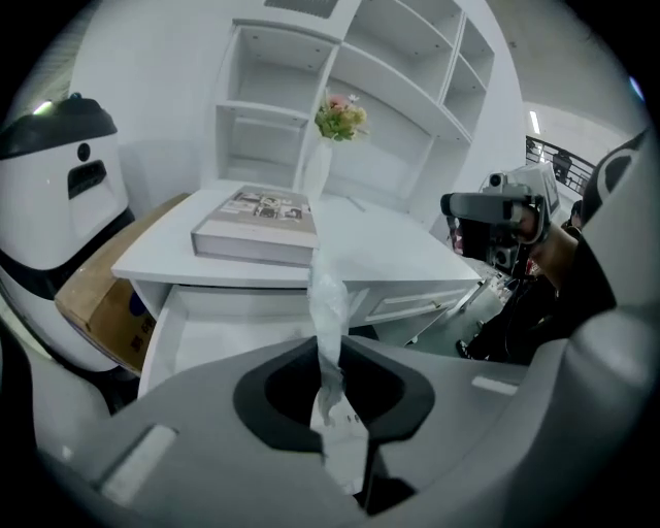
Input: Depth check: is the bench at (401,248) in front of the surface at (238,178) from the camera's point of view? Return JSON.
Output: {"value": true}
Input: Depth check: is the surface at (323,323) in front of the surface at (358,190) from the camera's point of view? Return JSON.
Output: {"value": true}
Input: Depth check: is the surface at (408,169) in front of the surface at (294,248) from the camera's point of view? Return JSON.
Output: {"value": false}
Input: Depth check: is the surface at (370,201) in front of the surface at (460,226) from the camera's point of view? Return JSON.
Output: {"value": false}
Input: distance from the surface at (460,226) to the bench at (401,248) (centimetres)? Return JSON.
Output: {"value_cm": 27}
